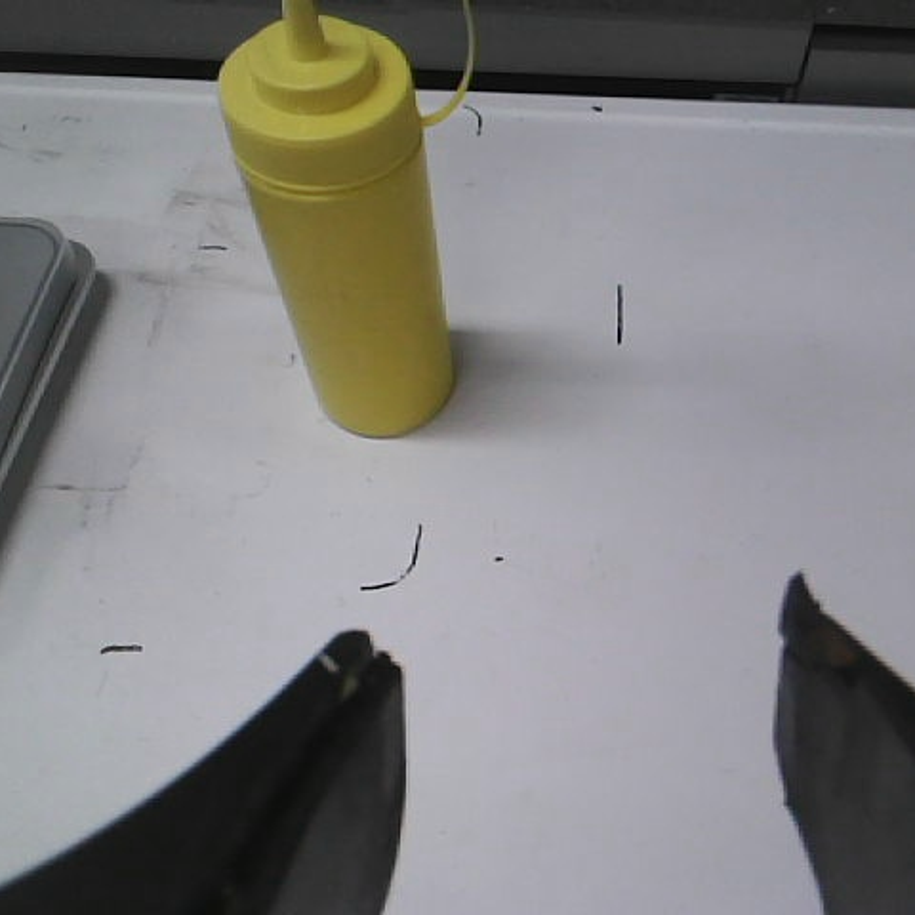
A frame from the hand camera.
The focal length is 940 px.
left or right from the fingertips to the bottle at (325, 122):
Left.
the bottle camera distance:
11.2 inches.
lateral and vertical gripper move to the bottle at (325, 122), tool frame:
Left: 3.0 inches, up: 2.3 inches.
